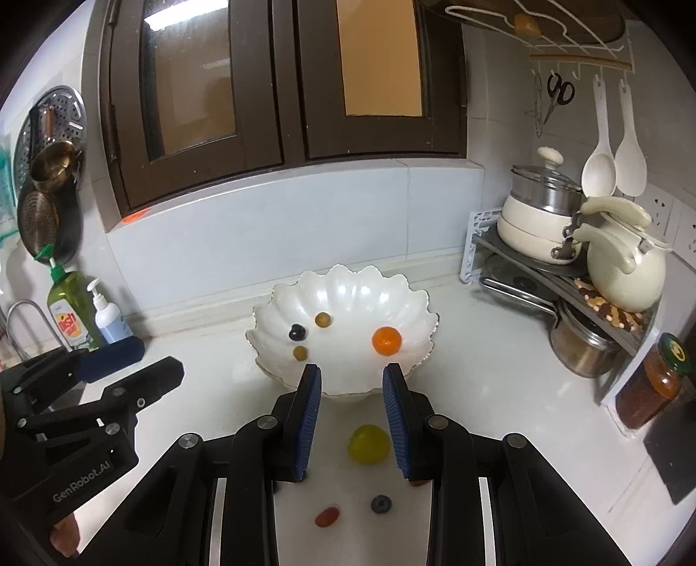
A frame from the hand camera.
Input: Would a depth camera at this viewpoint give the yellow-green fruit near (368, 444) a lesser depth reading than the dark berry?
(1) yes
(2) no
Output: 1
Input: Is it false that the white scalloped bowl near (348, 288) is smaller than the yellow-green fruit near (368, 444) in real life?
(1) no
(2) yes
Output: 2
